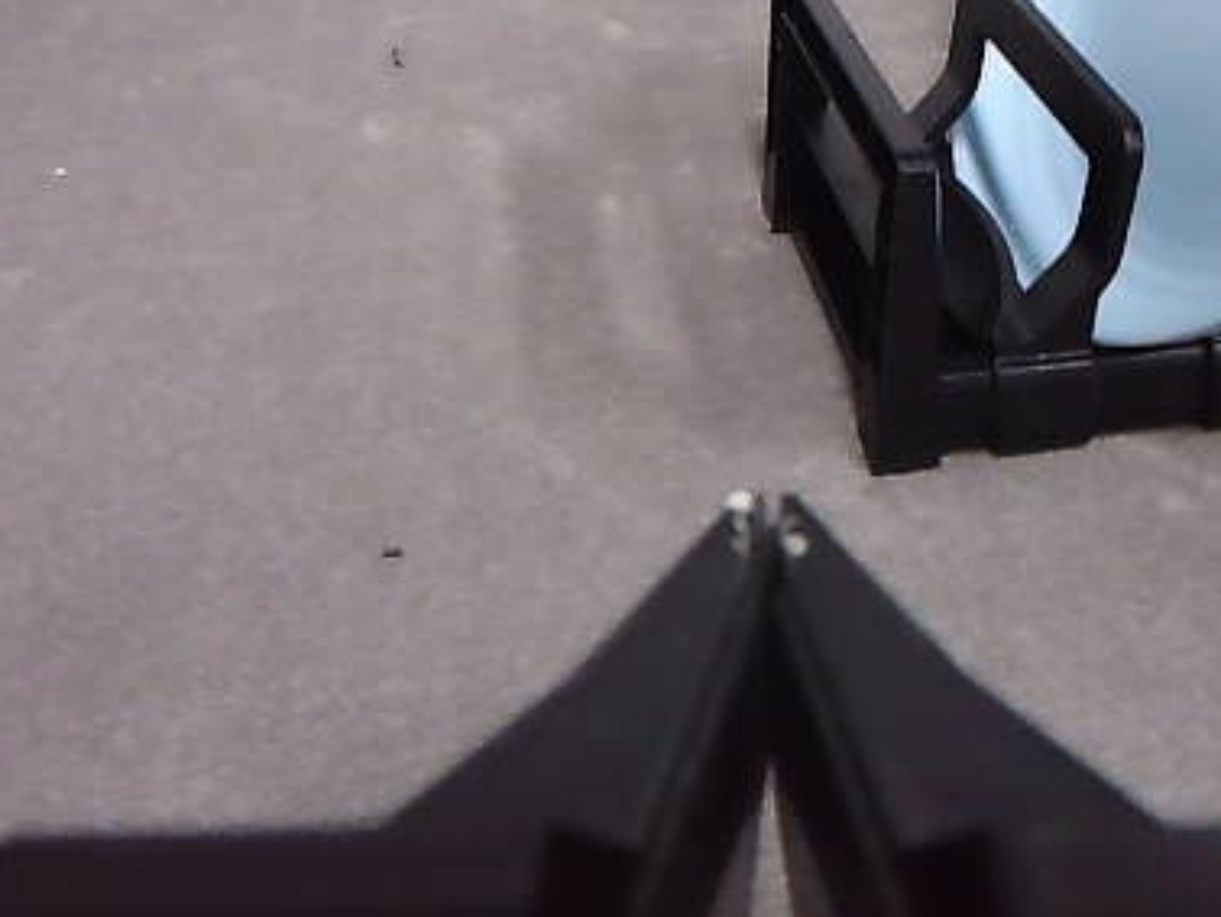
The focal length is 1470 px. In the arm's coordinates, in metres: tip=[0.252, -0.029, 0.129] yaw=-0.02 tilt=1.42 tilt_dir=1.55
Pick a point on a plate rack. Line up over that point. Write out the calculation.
Plate rack: at (921, 296)
Spot straight below the gripper: below the picture
Gap right in the picture ≈ 0.035 m
Gap up in the picture ≈ 0.162 m
Picture right, in the arm's axes = (cos(yaw), sin(yaw)) = (cos(-0.02), sin(-0.02)) = (1.000, -0.020)
Picture up, in the arm's axes = (-sin(yaw), cos(yaw)) = (0.020, 1.000)
Move = gap right * picture right + gap up * picture up = 0.035 * (1.000, -0.020) + 0.162 * (0.020, 1.000) = (0.038, 0.161) m
Goal = tip + move = (0.252, -0.029) + (0.038, 0.161) = (0.290, 0.132) m
Length of the move = sqrt(0.038^2 + 0.161^2) = 0.165 m
Lined up before the move (within 0.02 m)? 0.165 >= 0.02, so no
